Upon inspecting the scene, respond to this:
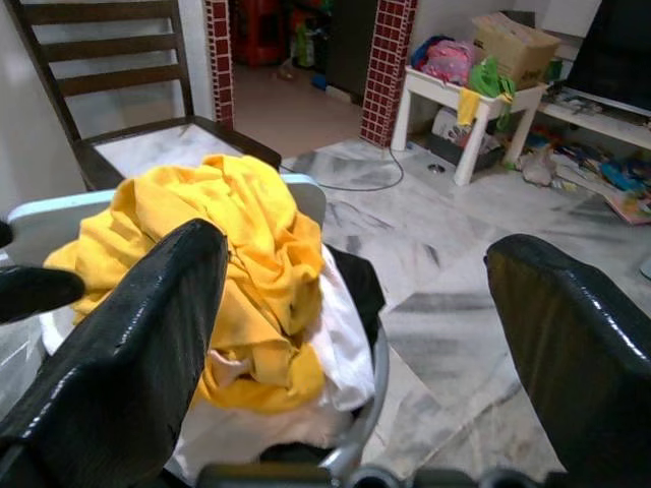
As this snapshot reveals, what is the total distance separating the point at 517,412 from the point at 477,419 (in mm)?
103

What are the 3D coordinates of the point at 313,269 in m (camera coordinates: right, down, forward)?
(-0.012, 0.023, 0.355)

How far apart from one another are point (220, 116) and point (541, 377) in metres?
1.383

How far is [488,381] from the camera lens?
1029mm

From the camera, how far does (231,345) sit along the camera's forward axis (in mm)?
306

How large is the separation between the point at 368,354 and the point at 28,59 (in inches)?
43.33

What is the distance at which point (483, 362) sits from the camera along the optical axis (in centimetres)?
107.1

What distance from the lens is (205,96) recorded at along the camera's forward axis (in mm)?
1276

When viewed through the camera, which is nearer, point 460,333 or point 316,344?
point 316,344

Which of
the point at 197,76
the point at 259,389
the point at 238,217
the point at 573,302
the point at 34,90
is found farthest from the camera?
the point at 197,76

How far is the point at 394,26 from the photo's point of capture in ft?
5.433

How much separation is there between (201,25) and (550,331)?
1.347m

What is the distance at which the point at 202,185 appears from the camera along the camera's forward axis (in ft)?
1.459

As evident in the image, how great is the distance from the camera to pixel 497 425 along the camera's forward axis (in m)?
0.946

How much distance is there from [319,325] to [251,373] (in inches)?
3.17

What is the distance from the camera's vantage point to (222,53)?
49.11 inches

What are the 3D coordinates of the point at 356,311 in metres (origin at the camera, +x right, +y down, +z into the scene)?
(0.029, 0.068, 0.410)

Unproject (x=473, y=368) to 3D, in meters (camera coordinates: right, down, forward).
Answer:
(0.377, 0.323, 1.056)

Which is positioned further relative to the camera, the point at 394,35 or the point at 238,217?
the point at 394,35

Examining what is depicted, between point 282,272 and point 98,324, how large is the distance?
27.7cm

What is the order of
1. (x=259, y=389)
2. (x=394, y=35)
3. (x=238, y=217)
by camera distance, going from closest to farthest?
(x=259, y=389)
(x=238, y=217)
(x=394, y=35)

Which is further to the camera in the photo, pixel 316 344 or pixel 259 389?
pixel 316 344

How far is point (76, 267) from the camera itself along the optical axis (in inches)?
14.21
